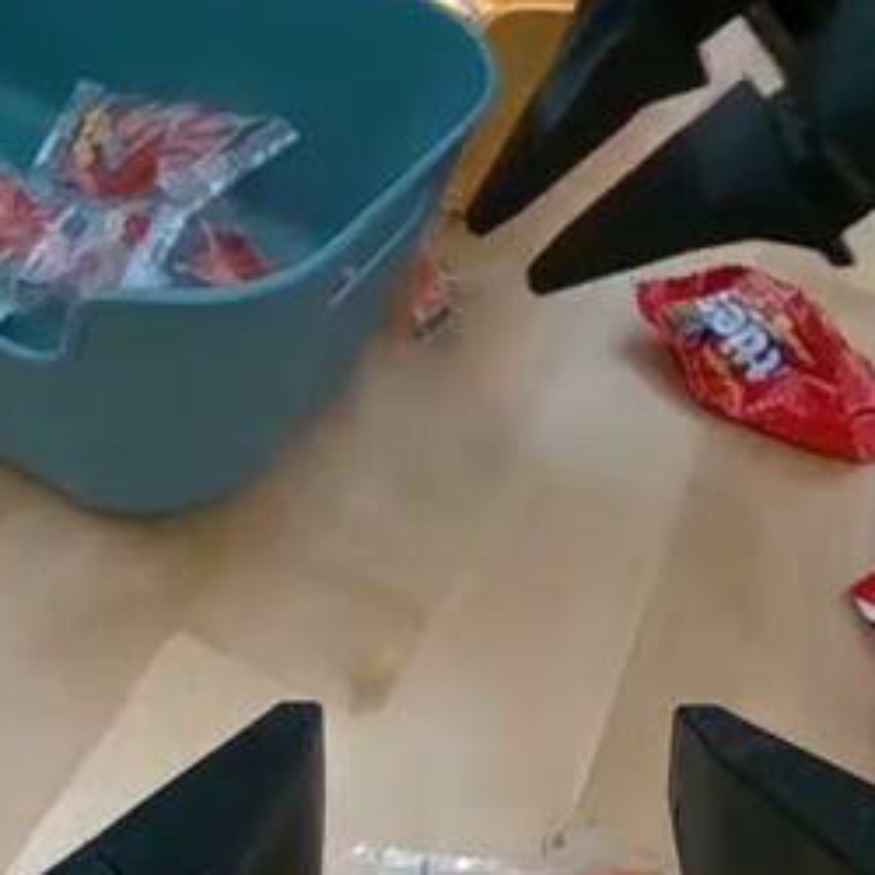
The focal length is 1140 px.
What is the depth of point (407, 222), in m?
0.245
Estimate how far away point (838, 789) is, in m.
0.084
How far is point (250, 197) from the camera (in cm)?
31.8
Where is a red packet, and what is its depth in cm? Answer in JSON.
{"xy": [782, 379], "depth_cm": 32.9}
